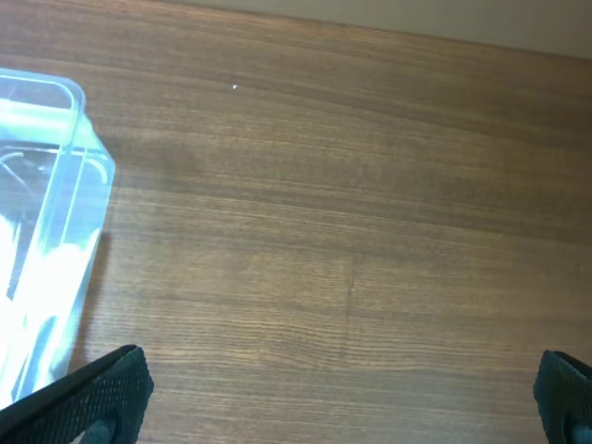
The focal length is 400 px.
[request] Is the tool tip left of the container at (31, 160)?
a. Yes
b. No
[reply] b
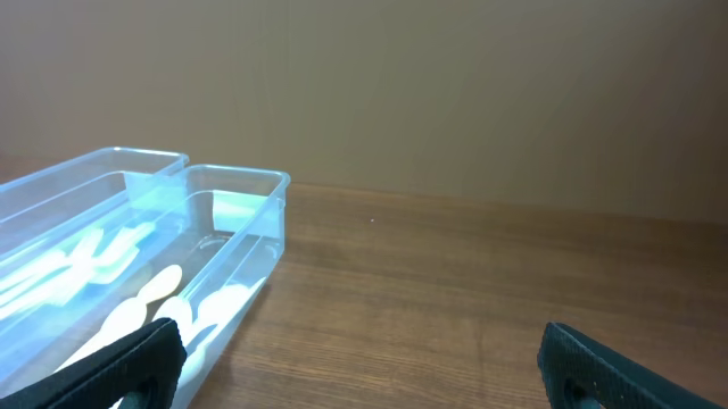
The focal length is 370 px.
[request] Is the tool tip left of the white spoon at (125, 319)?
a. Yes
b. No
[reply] b
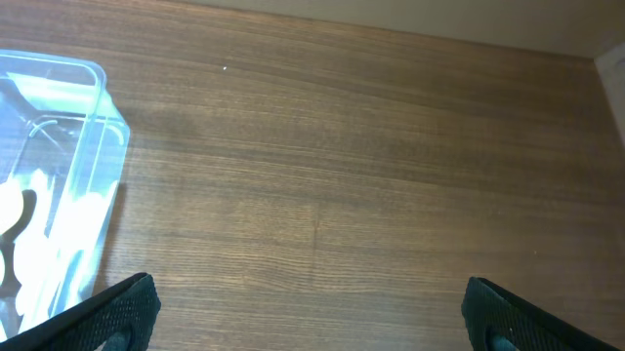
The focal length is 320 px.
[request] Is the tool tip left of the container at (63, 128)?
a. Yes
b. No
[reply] b
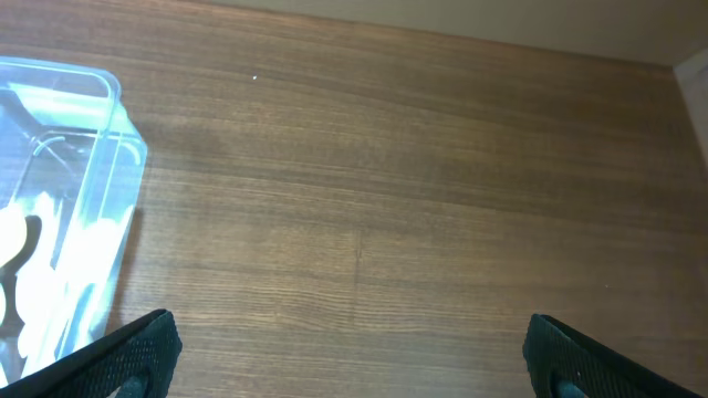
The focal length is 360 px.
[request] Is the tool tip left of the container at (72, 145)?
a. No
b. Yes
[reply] a
